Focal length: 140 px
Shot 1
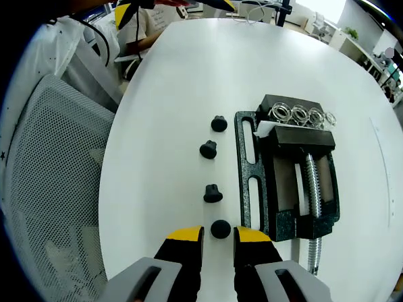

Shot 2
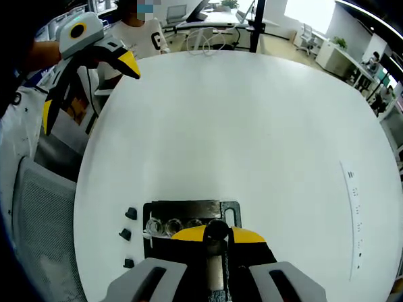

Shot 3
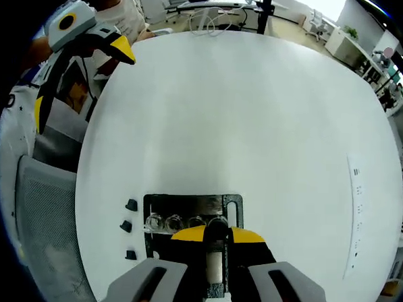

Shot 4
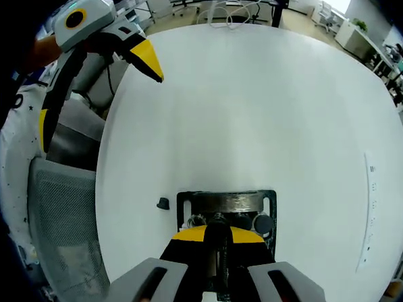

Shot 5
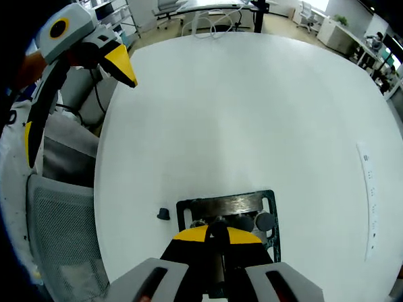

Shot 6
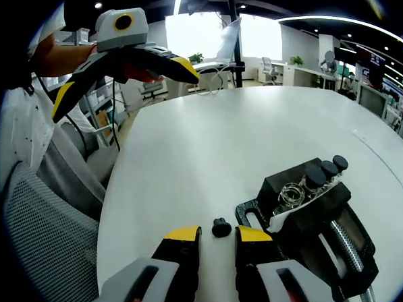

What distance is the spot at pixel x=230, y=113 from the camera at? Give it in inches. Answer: 13.7 inches
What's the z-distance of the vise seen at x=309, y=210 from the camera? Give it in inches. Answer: 3.2 inches
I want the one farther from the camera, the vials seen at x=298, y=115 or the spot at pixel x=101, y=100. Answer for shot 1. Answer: the spot at pixel x=101, y=100
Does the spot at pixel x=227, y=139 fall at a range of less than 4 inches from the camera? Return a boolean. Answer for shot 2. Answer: false
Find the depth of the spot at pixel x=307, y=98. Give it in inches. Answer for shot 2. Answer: 11.8 inches
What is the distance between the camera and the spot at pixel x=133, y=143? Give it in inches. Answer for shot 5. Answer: 9.5 inches
